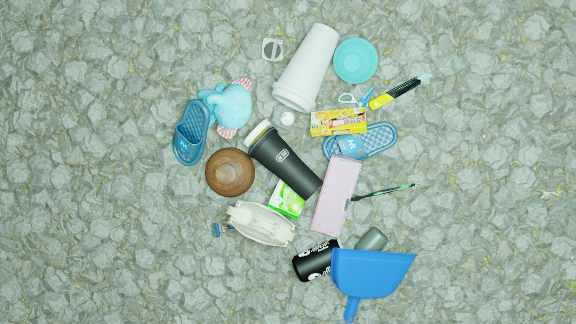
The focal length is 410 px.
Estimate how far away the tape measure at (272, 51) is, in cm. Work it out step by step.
Opposite edges: (272, 38), (272, 61)
Real size across the view: about 6.6 cm
Size in pixels = 61 - 38 = 23 px
Distance = focal length * real size / size in pixels = 410 * 6.6 / 23 = 117.7 cm
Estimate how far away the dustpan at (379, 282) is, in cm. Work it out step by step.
Opposite edges: (331, 254), (417, 254)
Real size across the view: about 23.9 cm
Size in pixels = 417 - 331 = 86 px
Distance = focal length * real size / size in pixels = 410 * 23.9 / 86 = 113.9 cm
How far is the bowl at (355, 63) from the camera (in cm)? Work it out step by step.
Opposite edges: (355, 37), (355, 83)
Real size across the view: about 12.7 cm
Size in pixels = 83 - 37 = 46 px
Distance = focal length * real size / size in pixels = 410 * 12.7 / 46 = 113.2 cm
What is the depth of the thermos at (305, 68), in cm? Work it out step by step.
Opposite edges: (336, 32), (286, 106)
Real size across the view: about 24.2 cm
Size in pixels = sqrt((336 - 286)^2 + (106 - 32)^2) = 89 px
Distance = focal length * real size / size in pixels = 410 * 24.2 / 89 = 111.5 cm
